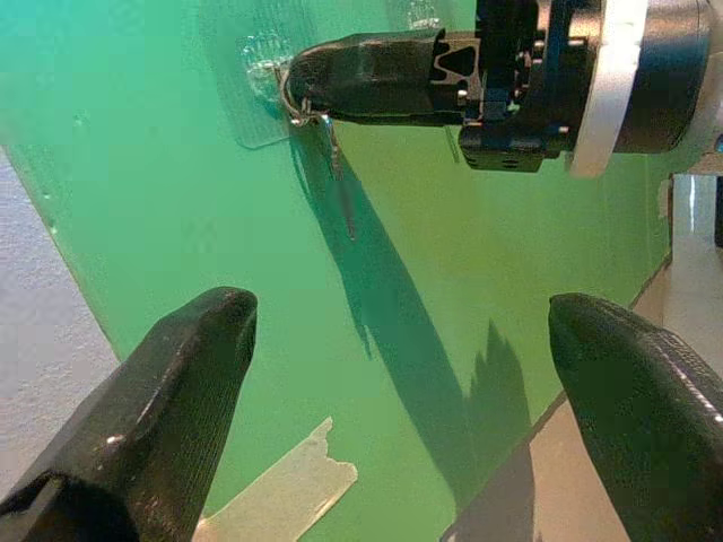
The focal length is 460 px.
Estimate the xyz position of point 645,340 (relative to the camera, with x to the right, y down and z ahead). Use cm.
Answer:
(4.4, 1.1, 7.2)

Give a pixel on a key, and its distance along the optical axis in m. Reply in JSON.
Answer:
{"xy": [332, 145], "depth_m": 0.199}

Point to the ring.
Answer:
(298, 117)

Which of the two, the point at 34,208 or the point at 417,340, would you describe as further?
the point at 417,340

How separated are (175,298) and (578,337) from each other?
128mm

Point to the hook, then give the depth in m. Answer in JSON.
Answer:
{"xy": [267, 58], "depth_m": 0.175}

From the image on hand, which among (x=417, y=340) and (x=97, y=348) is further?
(x=417, y=340)

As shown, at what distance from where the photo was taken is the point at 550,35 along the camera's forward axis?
119 millimetres

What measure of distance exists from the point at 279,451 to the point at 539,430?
24.8 cm

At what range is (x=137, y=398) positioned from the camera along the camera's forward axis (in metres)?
0.06

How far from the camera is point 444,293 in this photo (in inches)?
10.33

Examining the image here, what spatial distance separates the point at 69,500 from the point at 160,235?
4.55 inches

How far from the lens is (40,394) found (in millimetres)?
143

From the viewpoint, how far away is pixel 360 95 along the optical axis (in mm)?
156

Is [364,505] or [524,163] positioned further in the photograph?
[364,505]

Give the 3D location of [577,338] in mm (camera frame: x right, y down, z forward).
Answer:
(41, 13, 88)

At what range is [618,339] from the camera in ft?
0.25

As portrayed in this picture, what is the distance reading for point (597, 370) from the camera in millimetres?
82

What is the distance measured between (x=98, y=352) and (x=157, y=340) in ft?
0.33

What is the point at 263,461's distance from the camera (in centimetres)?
19.1
